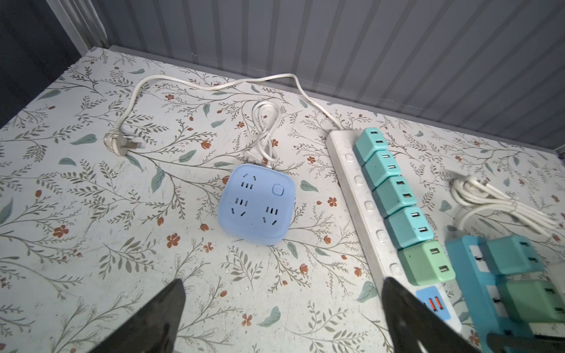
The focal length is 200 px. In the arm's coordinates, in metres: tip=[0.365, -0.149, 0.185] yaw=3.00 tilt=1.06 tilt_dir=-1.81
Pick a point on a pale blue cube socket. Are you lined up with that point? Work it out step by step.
Pale blue cube socket: pixel (511, 256)
Where the gripper would land if it went straight down: (256, 307)
Gap right in the image ≈ 0.319 m
Gap up in the image ≈ 0.048 m
Image right, in the arm's axes = (cos(yaw), sin(yaw)) = (cos(3.00), sin(3.00)) = (-0.990, 0.141)
Image up, in the arm's axes = (-sin(yaw), cos(yaw)) = (-0.141, -0.990)
Move = gap right × image right + gap up × image up = 0.319 × (-0.990, 0.141) + 0.048 × (-0.141, -0.990) = (-0.323, -0.003) m
New position = tip + move = (0.365, -0.149) + (-0.323, -0.003) = (0.042, -0.152) m
Distance to move = √((-0.323)² + (-0.003)²) = 0.323 m
Lined up (within 0.02 m)? 0.323 ≥ 0.02, so no
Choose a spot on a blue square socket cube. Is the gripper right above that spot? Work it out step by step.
Blue square socket cube: pixel (371, 142)
Where the gripper would land if it went straight down: (256, 307)
Gap right in the image ≈ 0.156 m
Gap up in the image ≈ 0.195 m
Image right, in the arm's axes = (cos(yaw), sin(yaw)) = (cos(3.00), sin(3.00)) = (-0.990, 0.141)
Image up, in the arm's axes = (-sin(yaw), cos(yaw)) = (-0.141, -0.990)
Move = gap right × image right + gap up × image up = 0.156 × (-0.990, 0.141) + 0.195 × (-0.141, -0.990) = (-0.182, -0.171) m
New position = tip + move = (0.365, -0.149) + (-0.182, -0.171) = (0.183, -0.320) m
Distance to move = √((-0.182)² + (-0.171)²) = 0.250 m
Lined up (within 0.02 m)? 0.250 ≥ 0.02, so no
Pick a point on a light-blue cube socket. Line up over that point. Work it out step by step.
Light-blue cube socket: pixel (407, 224)
Where the gripper would land if it went straight down: (256, 307)
Gap right in the image ≈ 0.179 m
Gap up in the image ≈ 0.079 m
Image right, in the arm's axes = (cos(yaw), sin(yaw)) = (cos(3.00), sin(3.00)) = (-0.990, 0.141)
Image up, in the arm's axes = (-sin(yaw), cos(yaw)) = (-0.141, -0.990)
Move = gap right × image right + gap up × image up = 0.179 × (-0.990, 0.141) + 0.079 × (-0.141, -0.990) = (-0.188, -0.053) m
New position = tip + move = (0.365, -0.149) + (-0.188, -0.053) = (0.177, -0.202) m
Distance to move = √((-0.188)² + (-0.053)²) = 0.195 m
Lined up before the move (within 0.02 m)? 0.195 ≥ 0.02, so no
